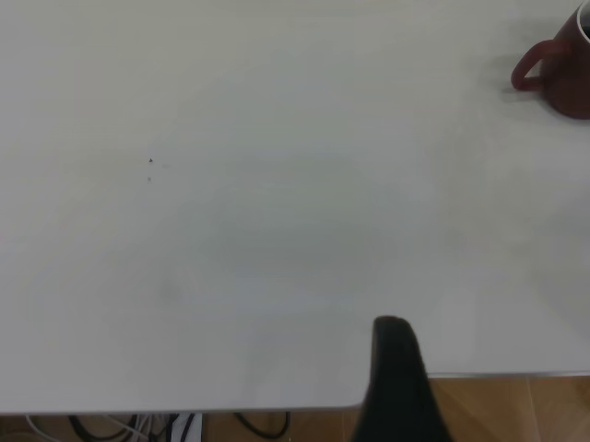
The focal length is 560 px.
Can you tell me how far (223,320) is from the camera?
47.9 cm

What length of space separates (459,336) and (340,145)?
0.21m

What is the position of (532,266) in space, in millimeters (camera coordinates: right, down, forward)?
(202, 34, 497)

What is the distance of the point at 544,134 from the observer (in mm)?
554

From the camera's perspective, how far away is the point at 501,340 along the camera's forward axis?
18.49 inches

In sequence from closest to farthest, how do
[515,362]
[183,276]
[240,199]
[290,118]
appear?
[515,362], [183,276], [240,199], [290,118]

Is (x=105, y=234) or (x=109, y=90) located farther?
(x=109, y=90)

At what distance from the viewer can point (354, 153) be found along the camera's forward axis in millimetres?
548

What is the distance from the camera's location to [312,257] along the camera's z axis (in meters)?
0.50

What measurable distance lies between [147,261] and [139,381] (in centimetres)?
10.4

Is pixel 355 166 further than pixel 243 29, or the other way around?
pixel 243 29

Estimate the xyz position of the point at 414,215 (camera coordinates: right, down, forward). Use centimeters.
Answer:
(10.4, -1.2, 51.9)

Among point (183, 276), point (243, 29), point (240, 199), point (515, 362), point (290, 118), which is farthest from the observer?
point (243, 29)

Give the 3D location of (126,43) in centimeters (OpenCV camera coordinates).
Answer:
(-18.6, -19.7, 60.8)

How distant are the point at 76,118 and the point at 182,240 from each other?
17.8 cm

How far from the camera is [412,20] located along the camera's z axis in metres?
0.62

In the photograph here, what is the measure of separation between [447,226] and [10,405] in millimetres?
395

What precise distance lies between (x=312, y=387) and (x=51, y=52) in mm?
442

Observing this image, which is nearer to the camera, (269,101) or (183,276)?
(183,276)

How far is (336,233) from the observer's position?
0.51 m

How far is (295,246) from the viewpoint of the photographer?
1.663 feet

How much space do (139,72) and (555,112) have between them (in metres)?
0.42

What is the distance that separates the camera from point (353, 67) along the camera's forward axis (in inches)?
23.30
